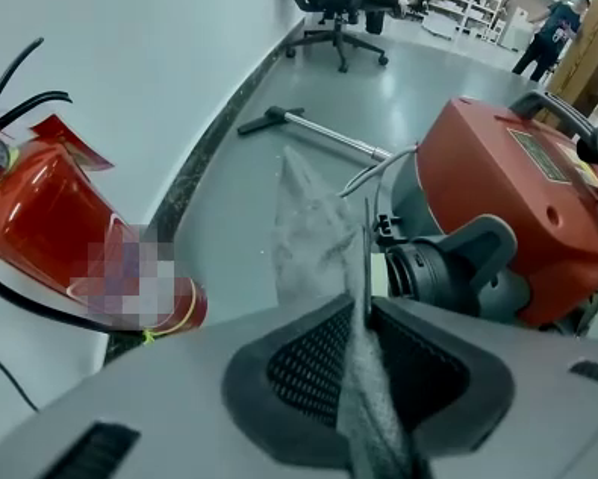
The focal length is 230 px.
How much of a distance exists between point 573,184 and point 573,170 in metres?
0.03

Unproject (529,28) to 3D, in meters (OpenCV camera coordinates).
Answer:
(5.138, -4.792, 2.040)

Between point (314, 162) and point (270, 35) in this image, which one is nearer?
point (314, 162)

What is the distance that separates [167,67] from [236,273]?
0.48 metres

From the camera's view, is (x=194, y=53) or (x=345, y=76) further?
(x=345, y=76)

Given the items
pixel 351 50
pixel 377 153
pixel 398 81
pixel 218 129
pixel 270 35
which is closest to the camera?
pixel 377 153

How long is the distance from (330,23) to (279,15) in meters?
0.45

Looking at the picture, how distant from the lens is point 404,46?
1.49 metres

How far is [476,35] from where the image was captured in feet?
9.73

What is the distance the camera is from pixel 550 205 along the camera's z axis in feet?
0.26

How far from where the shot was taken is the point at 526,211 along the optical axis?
8.2 cm

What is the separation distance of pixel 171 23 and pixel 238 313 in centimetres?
63.8

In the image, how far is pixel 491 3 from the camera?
7.682 ft

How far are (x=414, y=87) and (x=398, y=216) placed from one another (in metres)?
1.31

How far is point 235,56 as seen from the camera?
68.3 cm

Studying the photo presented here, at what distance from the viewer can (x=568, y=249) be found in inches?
2.86

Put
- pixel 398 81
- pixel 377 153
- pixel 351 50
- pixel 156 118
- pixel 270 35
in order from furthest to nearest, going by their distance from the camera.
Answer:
pixel 351 50 → pixel 398 81 → pixel 270 35 → pixel 377 153 → pixel 156 118

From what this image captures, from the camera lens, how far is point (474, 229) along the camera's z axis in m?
0.09

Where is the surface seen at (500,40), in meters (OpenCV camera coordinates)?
(4.601, -4.656, 2.683)

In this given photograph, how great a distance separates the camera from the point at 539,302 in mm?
103

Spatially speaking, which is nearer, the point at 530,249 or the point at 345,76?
the point at 530,249

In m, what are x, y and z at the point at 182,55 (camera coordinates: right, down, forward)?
(-0.310, -0.413, 0.433)

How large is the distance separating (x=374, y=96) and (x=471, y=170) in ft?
3.58
